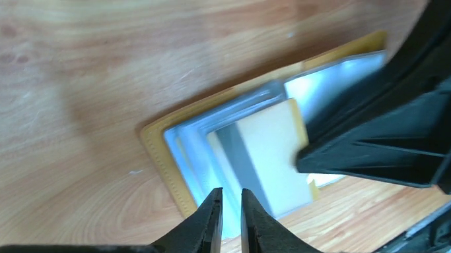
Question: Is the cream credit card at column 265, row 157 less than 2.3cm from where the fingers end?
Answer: no

